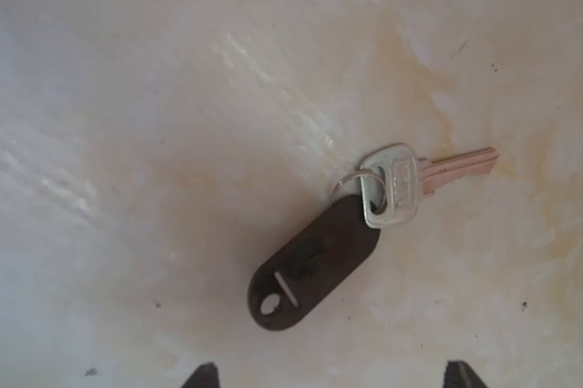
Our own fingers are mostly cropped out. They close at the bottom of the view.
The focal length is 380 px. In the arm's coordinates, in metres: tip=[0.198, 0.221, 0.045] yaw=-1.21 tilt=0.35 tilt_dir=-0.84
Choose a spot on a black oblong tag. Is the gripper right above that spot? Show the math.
Black oblong tag: pixel (312, 271)
Where the gripper would land: (300, 314)
Gap right in the image ≈ 0.005 m
Gap up in the image ≈ 0.012 m
Image right, in the arm's axes = (cos(yaw), sin(yaw)) = (cos(-1.21), sin(-1.21)) = (0.353, -0.936)
Image up, in the arm's axes = (-sin(yaw), cos(yaw)) = (0.936, 0.353)
Move = gap right × image right + gap up × image up = 0.005 × (0.353, -0.936) + 0.012 × (0.936, 0.353) = (0.013, 0.000) m
Target = tip + move = (0.198, 0.221) + (0.013, 0.000) = (0.211, 0.221) m
Length of the move = √(0.013² + 0.000²) = 0.013 m
Lined up (within 0.02 m)? 0.013 < 0.02, so yes
